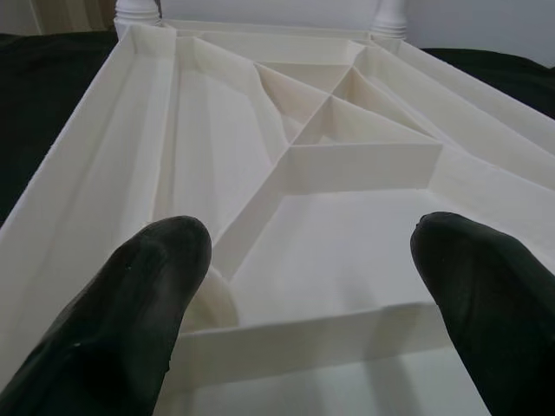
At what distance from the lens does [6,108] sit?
0.26 m

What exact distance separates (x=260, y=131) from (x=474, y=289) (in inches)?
8.44

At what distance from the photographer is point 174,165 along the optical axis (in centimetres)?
22.4

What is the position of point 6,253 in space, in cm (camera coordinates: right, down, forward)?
(-9.2, 1.5, 11.6)

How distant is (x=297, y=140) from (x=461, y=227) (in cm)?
14.1

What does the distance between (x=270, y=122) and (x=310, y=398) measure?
0.17m

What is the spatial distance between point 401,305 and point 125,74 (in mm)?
318

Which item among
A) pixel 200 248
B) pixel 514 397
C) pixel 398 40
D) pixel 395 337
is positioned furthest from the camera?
pixel 398 40

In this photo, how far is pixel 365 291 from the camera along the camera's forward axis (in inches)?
6.17

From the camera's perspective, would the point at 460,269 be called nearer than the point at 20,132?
Yes

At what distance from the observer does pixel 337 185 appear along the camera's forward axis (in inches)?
8.50

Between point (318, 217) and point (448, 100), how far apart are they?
19.7 cm

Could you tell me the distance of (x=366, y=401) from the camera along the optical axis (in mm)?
120

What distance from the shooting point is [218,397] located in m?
0.12

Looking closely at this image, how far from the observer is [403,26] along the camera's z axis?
18.44 inches

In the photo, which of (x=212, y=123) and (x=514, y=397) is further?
(x=212, y=123)

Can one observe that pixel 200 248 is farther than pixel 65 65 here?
No

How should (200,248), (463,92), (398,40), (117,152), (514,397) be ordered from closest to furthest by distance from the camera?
(514,397) < (200,248) < (117,152) < (463,92) < (398,40)

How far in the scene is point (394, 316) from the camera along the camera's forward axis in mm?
124

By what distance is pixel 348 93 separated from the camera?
1.039 feet

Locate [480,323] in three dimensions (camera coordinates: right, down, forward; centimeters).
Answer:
(4.0, 2.4, 7.1)

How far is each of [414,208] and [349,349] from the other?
117 mm

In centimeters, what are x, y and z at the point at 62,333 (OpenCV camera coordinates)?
(-3.6, 2.1, 5.7)
